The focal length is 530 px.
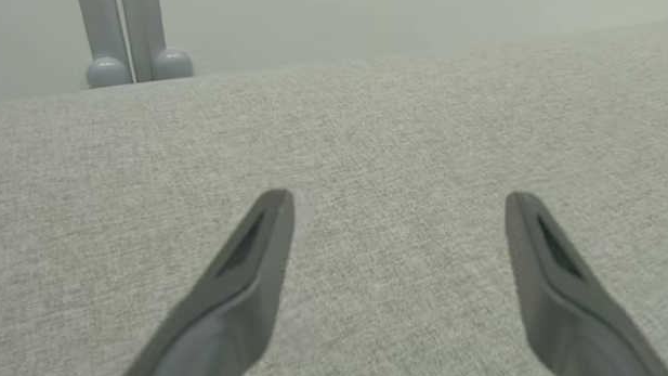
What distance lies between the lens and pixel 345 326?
15.9 cm

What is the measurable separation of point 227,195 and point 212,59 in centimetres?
47.1

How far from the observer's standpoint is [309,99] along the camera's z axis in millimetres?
281

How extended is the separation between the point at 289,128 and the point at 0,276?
127mm

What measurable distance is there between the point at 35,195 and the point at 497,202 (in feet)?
0.58

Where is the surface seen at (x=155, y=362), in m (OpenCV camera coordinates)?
(-0.022, 0.022, 0.069)

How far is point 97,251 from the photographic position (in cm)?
18.1

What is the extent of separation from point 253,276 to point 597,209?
17.4 centimetres

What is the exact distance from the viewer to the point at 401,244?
7.41 inches

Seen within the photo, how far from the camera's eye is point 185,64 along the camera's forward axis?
2.057 feet

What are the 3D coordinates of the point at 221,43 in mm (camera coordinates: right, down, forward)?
(-131, -170, 633)

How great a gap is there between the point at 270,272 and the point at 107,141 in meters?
0.18

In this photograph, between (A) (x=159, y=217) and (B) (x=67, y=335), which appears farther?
(A) (x=159, y=217)

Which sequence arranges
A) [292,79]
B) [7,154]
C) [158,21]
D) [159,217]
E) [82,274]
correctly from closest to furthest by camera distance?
[82,274]
[159,217]
[7,154]
[292,79]
[158,21]

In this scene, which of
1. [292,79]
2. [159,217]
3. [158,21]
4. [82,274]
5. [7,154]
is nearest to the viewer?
[82,274]

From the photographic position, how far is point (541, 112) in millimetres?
276

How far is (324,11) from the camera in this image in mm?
661

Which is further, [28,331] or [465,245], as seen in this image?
[465,245]

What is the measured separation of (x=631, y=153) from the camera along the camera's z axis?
0.807 ft

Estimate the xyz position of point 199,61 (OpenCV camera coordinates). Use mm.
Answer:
(-156, -149, 634)

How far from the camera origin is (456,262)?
182 mm

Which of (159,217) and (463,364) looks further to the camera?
(159,217)

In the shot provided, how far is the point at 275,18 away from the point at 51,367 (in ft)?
1.82
